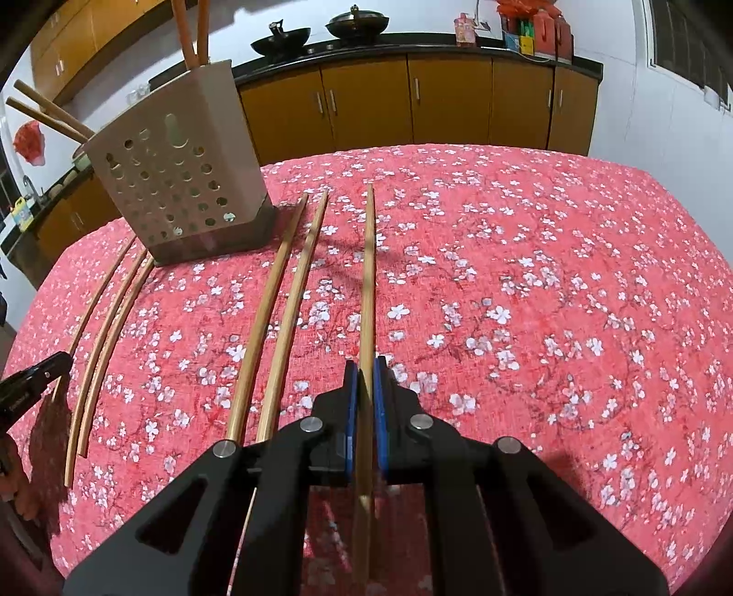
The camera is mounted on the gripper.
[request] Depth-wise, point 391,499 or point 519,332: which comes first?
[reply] point 391,499
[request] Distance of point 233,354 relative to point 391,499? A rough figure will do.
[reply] 0.11 m
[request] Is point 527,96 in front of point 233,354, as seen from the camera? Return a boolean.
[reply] false
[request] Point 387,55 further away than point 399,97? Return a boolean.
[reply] false
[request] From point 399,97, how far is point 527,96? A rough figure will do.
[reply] 0.69 m
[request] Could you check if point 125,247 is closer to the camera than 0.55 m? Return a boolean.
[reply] true
